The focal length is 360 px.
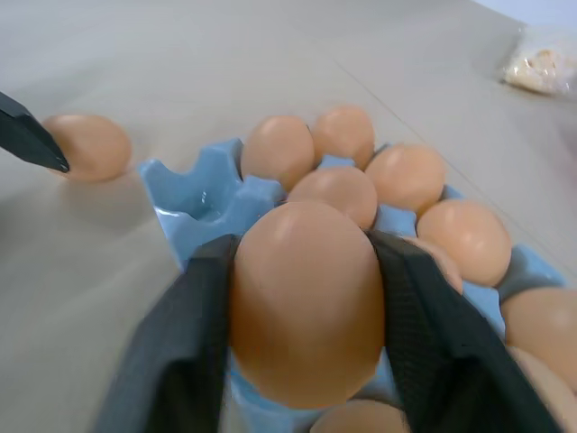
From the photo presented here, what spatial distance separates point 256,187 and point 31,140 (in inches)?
4.73

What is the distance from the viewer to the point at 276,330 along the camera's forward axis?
2.93 inches

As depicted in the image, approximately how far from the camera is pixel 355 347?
0.076m

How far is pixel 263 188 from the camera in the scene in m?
0.181

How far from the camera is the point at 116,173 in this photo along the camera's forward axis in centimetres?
22.3

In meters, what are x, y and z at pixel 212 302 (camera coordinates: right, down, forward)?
(-0.013, 0.016, 0.064)

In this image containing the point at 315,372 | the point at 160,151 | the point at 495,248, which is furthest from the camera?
the point at 160,151

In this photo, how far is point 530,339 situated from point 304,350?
0.432ft

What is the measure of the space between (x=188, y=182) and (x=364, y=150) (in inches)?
4.36

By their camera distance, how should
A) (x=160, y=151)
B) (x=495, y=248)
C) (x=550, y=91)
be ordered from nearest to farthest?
1. (x=495, y=248)
2. (x=160, y=151)
3. (x=550, y=91)

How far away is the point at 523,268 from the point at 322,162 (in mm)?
121

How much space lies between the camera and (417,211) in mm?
194

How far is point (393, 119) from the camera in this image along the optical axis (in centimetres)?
29.9

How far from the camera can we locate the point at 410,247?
80 mm

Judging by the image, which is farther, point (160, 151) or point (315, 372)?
point (160, 151)

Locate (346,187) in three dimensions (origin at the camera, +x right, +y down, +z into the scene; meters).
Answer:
(0.030, -0.013, 0.167)

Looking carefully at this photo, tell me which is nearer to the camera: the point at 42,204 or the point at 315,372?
the point at 315,372

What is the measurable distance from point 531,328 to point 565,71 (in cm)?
30.2

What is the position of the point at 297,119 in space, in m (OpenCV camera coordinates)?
(0.009, -0.058, 0.215)

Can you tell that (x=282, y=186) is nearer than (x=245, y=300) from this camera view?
No

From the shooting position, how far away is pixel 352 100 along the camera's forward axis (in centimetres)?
31.8

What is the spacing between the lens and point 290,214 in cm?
8.6

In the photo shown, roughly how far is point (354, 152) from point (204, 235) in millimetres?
109
